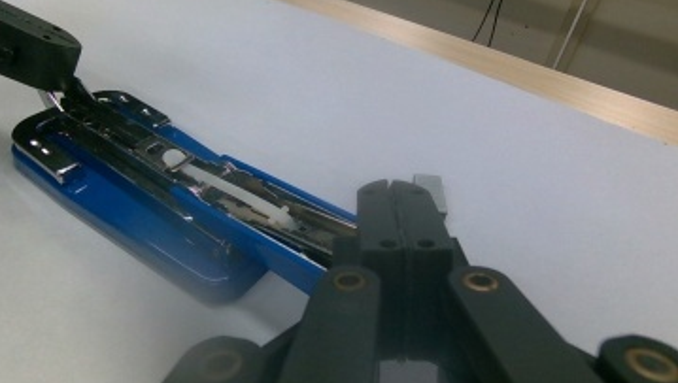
Judge whether the spot at column 571, row 59 lies more than 220 centimeters away from the camera. Return JSON. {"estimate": false}
Quick one: the spot at column 197, row 70 nearer the lens than the spot at column 99, row 204? Return JSON. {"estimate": false}
Depth of the spot at column 19, row 293 from the viewer, in cm? Return JSON. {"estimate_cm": 14.3}
Depth of the spot at column 153, row 259 from the viewer, in cm? Return JSON. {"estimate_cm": 14.9}
i need the depth for the spot at column 633, row 36
Give it in cm. Return JSON. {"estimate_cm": 111.3}
i need the depth for the spot at column 524, row 308
Give it in cm. Return JSON. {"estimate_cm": 5.9}
